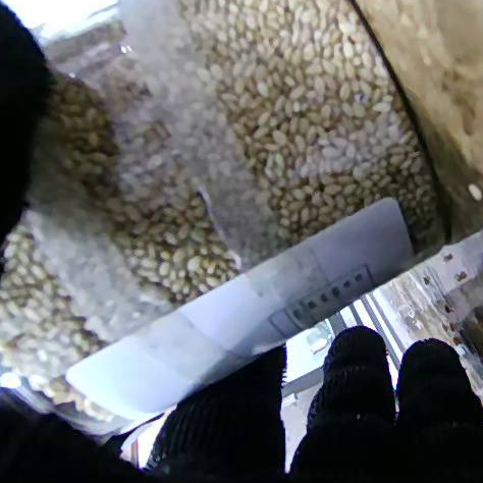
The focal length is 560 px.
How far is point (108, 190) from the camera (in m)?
0.08
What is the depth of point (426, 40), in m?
0.07
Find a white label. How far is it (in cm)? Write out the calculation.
Pixel: (247, 312)
Edge pixels: (93, 400), (407, 232)
Span in pixels = √((407 − 93)² + (400 − 232)²) = 356 px
Physical span ≈ 5.8 cm
Depth = focal length × physical span ÷ span in pixels = 560 × 5.8 ÷ 356 = 9.1 cm
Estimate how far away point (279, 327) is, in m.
0.09
